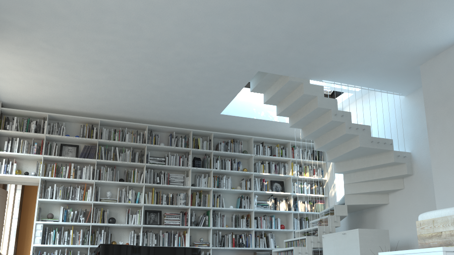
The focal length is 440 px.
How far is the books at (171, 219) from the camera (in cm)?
806.5
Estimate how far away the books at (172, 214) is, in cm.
808.7
